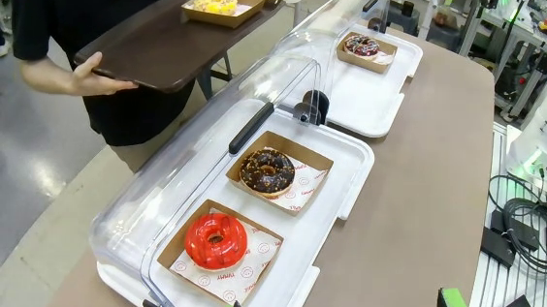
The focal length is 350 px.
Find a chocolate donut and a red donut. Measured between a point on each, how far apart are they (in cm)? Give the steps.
Chocolate donut: pixel (268, 170), depth: about 59.2 cm
Red donut: pixel (215, 239), depth: about 50.5 cm
Offset in the image plane: about 12.8 cm
Depth offset = 59.2 - 50.5 = 8.7 cm
Straight-line distance = sqrt(offset in the image plane^2 + depth offset^2) = sqrt(12.8^2 + 8.7^2) = 15.5 cm
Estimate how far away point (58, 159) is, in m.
1.597
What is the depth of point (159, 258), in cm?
47.4
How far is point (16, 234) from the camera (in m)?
1.313
